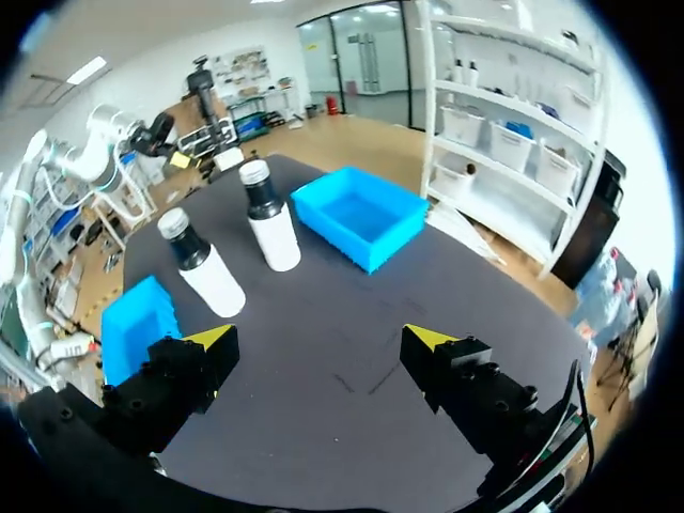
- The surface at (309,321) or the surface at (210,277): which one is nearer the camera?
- the surface at (210,277)
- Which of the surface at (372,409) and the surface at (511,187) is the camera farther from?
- the surface at (511,187)
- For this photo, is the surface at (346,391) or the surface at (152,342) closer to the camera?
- the surface at (346,391)
